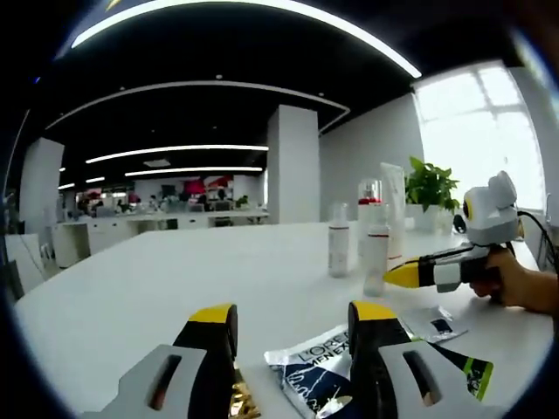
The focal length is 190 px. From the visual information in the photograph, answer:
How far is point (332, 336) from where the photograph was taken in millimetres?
142

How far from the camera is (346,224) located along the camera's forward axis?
282 mm

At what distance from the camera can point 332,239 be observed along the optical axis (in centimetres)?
28.7

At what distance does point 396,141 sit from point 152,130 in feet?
15.064

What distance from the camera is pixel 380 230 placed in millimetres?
214

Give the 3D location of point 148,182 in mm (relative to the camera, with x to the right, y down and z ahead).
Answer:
(-3956, -1065, 4085)

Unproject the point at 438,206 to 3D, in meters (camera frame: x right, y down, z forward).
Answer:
(0.703, -0.066, 0.661)

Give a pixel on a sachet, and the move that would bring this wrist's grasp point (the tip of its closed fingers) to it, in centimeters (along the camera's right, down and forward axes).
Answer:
[324,374], offset (2.8, 5.8, -2.8)

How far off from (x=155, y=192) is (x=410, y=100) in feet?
19.615

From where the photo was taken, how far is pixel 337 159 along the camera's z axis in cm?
334.2

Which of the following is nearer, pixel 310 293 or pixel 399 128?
pixel 310 293

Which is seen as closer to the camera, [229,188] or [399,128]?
[399,128]

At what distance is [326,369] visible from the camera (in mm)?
100

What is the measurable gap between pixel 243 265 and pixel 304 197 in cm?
251.0

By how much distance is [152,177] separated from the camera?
13.590 ft

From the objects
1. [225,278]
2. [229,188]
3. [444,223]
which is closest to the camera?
[225,278]

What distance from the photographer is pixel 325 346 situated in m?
0.128

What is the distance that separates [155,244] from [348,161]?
318.5cm
